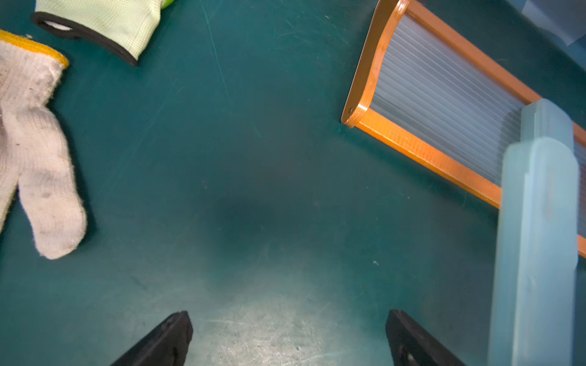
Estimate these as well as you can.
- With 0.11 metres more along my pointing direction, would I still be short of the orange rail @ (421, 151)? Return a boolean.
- True
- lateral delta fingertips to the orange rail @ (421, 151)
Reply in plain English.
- 0.14 metres right.
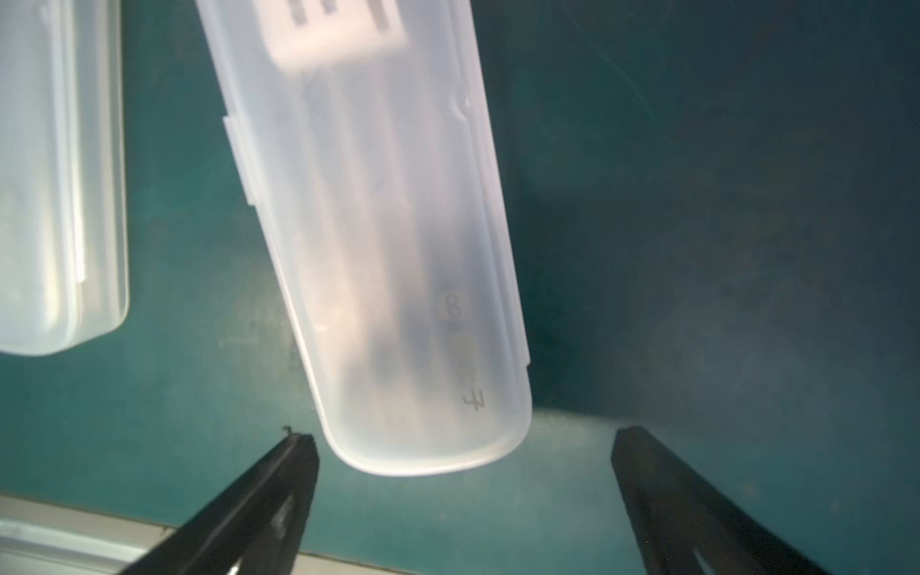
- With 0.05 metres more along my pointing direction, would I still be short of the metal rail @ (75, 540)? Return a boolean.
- False
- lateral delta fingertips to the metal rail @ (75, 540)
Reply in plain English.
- 0.19 metres left.
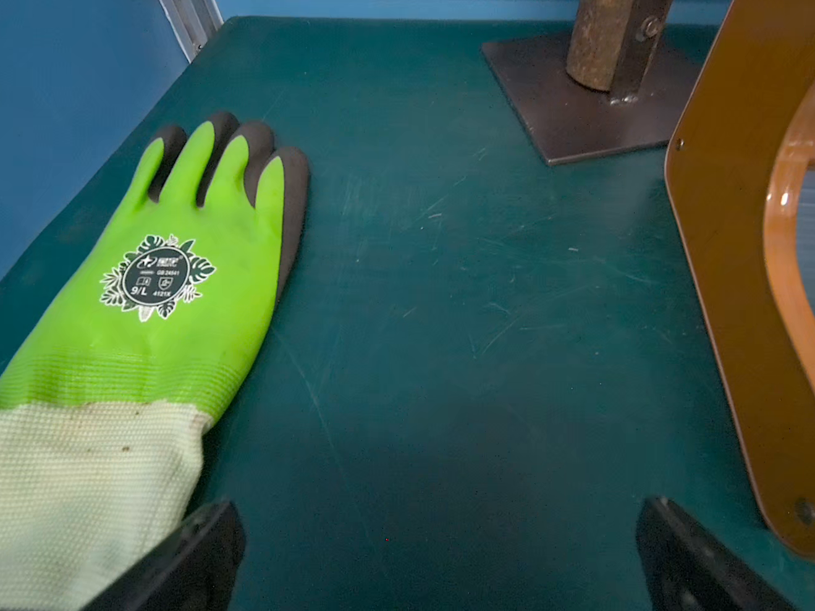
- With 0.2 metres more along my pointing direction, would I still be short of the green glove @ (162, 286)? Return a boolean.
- False
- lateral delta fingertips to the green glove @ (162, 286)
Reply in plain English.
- 0.13 metres left.
